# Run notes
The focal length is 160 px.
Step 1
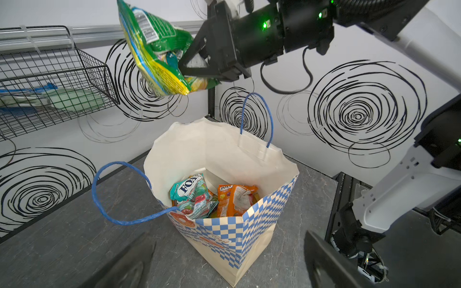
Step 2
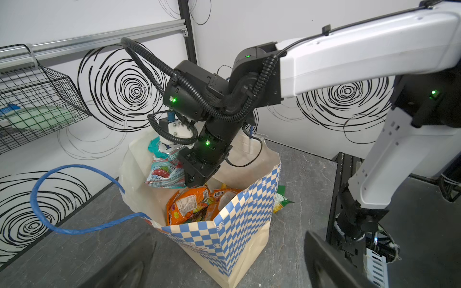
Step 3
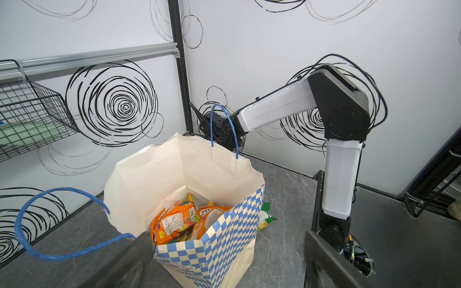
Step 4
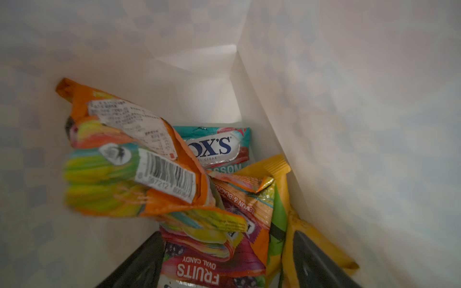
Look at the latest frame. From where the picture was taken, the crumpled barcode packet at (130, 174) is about 6.6 centimeters away.
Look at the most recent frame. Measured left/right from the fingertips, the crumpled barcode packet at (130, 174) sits 4.0 centimeters left.
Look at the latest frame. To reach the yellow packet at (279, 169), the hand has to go right.
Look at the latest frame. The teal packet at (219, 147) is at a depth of 19.1 centimeters.
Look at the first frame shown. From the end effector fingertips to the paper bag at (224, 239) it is 18.6 centimeters.
